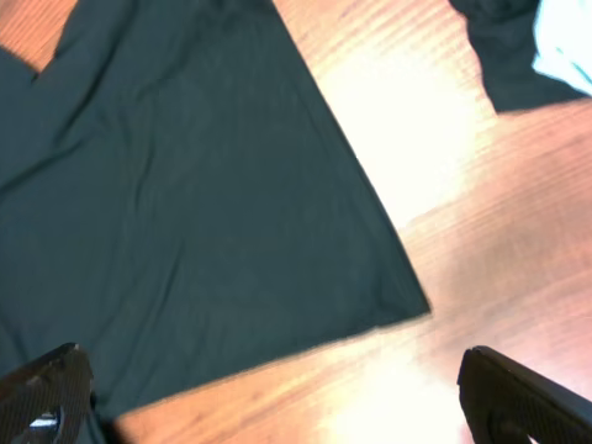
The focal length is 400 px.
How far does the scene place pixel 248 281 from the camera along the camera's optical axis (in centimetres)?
39.4

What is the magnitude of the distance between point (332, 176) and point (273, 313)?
0.14 metres

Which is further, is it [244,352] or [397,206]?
[244,352]

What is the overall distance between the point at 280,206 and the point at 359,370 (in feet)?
0.55

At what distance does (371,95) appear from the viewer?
1.140 feet

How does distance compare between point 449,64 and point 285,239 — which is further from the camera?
point 285,239

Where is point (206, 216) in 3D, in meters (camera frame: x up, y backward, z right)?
(0.006, -0.402, -0.091)

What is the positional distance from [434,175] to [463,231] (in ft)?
0.17

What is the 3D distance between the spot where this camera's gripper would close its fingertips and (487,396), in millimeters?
47

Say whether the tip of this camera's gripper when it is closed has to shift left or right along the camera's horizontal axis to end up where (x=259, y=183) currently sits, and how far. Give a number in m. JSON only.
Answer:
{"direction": "left", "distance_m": 0.030}

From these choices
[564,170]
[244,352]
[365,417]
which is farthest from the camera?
[244,352]

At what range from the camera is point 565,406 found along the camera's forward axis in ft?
0.22

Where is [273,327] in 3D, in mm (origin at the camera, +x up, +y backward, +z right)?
(-103, -389, -23)

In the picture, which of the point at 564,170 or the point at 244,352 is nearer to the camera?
the point at 564,170

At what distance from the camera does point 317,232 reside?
1.213 feet

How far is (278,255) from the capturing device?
0.38m

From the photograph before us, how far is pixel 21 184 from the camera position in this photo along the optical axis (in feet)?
1.56

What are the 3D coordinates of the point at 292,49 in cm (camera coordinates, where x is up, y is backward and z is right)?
(15.7, -36.5, -0.3)

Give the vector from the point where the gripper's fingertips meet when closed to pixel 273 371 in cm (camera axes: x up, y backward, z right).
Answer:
(-11.3, -29.9, -1.7)

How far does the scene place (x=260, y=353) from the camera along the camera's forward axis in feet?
1.30

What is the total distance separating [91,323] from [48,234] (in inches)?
4.75

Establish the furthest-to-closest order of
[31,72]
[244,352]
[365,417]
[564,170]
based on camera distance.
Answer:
1. [31,72]
2. [244,352]
3. [365,417]
4. [564,170]

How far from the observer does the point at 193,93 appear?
1.306ft

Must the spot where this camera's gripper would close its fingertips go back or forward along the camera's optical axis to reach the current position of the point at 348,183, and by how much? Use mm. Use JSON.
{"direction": "forward", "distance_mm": 264}

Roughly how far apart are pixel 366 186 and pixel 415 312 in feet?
0.38

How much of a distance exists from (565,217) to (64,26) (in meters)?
0.53

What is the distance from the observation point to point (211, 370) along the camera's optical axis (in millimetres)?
413
